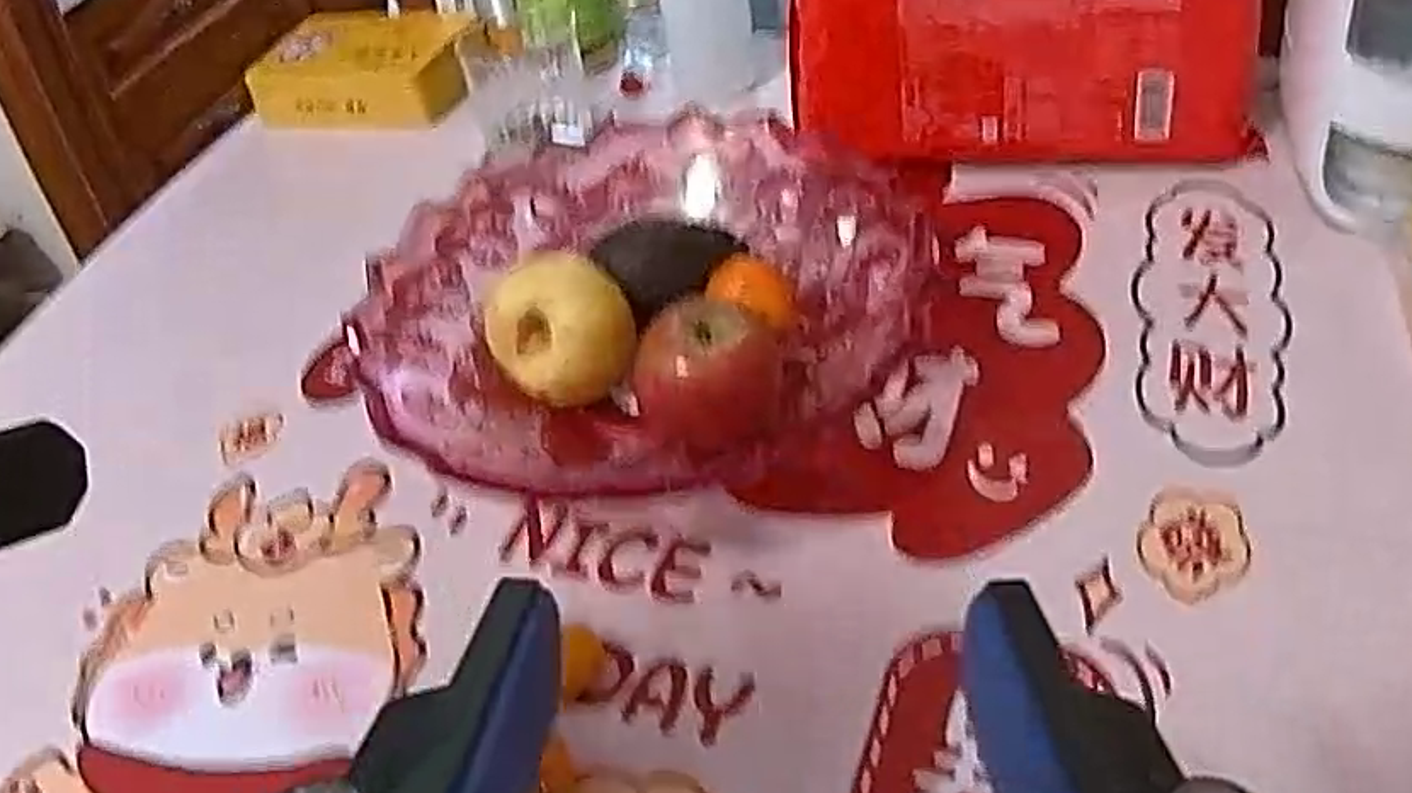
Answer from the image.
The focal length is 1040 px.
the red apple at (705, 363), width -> For the red apple at (705, 363), the width is 2.5in.
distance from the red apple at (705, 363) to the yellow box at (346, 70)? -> The distance from the red apple at (705, 363) to the yellow box at (346, 70) is 18.3in.
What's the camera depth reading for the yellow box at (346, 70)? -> The estimated depth of the yellow box at (346, 70) from the camera is 28.5in.
